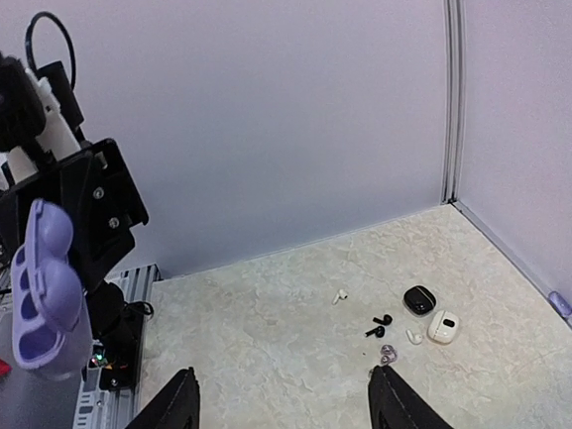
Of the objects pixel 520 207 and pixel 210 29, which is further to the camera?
pixel 520 207

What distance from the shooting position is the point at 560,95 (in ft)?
1.242

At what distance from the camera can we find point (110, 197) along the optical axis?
0.595ft

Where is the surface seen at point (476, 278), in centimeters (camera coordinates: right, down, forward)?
(34.5, 11.7, 54.1)

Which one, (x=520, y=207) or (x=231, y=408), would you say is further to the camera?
(x=520, y=207)

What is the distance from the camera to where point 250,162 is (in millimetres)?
646

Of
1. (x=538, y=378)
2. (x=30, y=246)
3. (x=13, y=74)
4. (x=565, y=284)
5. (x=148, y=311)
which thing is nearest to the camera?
(x=30, y=246)

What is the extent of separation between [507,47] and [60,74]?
25.25 inches

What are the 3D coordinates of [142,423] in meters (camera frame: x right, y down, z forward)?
(-0.032, 0.047, 0.062)

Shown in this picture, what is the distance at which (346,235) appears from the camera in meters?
0.714

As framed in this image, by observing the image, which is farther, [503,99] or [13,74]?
[503,99]

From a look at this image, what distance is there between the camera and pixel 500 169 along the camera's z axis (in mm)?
580

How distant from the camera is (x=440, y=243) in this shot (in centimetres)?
63.8

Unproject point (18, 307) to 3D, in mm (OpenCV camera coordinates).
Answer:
(-99, 35, 95)

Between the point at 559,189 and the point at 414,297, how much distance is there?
311 millimetres

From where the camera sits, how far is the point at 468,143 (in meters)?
0.662

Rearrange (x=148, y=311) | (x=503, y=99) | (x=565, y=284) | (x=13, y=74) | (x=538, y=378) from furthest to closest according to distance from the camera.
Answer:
(x=148, y=311) > (x=503, y=99) > (x=565, y=284) > (x=538, y=378) > (x=13, y=74)

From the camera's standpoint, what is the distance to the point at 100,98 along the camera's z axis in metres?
0.518

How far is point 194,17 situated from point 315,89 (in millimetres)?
253

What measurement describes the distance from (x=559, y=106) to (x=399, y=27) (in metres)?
0.328

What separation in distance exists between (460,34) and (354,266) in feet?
1.698

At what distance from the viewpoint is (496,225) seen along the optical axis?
2.071 ft

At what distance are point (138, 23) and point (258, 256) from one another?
0.543 meters
